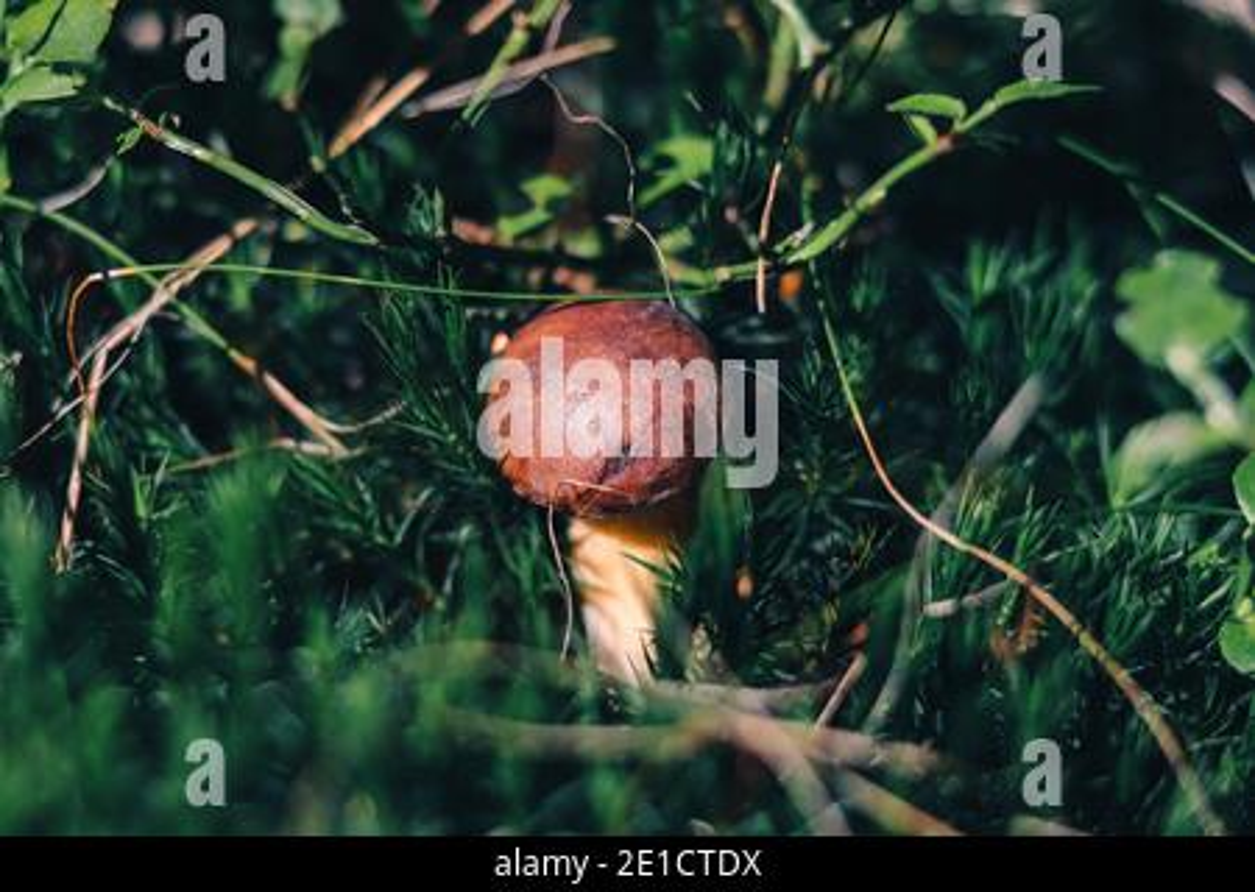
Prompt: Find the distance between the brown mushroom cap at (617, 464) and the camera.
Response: 41.7cm.

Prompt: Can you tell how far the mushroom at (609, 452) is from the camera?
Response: 41.6cm.

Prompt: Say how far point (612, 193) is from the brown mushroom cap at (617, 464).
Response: 10.5cm.

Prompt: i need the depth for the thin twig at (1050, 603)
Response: 40.9cm.

